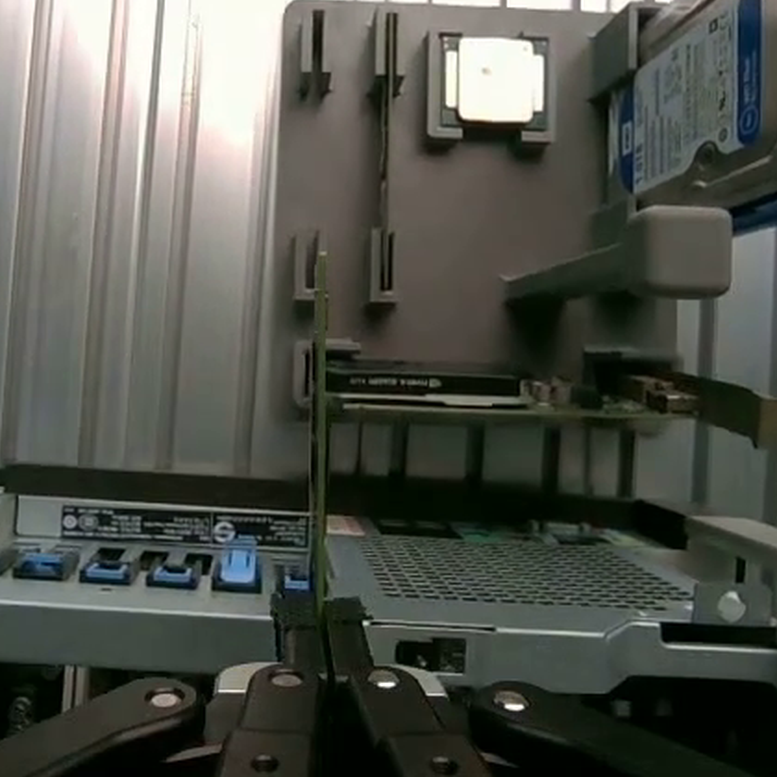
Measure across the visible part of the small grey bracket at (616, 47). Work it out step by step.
Actual size: about 4.8 cm
Edge pixels: (597, 101), (633, 2)
Apparent size = sqrt((633 - 597)^2 + (101 - 2)^2) = 105 px
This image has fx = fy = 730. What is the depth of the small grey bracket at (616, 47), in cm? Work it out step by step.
Depth = focal length * actual size / apparent size = 730 * 4.8 / 105 = 33.4 cm
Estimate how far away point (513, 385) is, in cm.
29.4
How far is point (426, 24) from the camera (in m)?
0.372
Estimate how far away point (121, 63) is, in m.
0.378
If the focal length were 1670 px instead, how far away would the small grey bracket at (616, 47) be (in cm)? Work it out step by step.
Depth = focal length * actual size / apparent size = 1670 * 4.8 / 105 = 76.3 cm
